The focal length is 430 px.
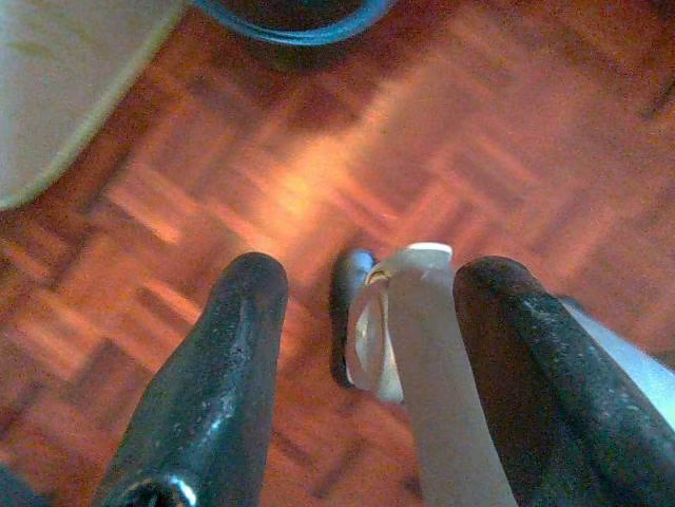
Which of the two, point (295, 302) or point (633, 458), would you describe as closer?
point (633, 458)

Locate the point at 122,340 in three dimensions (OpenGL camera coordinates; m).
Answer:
(-0.337, -0.131, -0.649)

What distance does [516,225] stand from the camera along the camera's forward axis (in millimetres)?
641

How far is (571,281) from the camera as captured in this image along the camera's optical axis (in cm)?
64.1

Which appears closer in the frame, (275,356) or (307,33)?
(275,356)

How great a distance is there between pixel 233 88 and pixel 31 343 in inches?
19.81

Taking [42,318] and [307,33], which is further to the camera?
[42,318]

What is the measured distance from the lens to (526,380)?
0.068m

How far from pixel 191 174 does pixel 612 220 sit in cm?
64.5

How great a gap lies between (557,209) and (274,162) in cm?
43.5

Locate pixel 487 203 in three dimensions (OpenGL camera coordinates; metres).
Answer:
(0.221, 0.078, -0.640)

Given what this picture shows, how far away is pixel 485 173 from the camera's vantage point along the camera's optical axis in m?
0.638

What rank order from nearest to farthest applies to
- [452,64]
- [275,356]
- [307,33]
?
[275,356]
[307,33]
[452,64]

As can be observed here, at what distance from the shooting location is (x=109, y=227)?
0.649 meters

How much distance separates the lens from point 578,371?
0.061 meters

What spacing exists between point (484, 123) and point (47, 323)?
735 millimetres

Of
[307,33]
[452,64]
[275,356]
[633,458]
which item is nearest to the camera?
[633,458]

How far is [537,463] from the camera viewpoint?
66mm

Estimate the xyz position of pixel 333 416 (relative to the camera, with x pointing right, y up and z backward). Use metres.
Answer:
(-0.012, -0.250, -0.655)

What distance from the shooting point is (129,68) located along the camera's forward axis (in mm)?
602

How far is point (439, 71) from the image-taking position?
631 mm

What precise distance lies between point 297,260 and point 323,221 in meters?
0.071
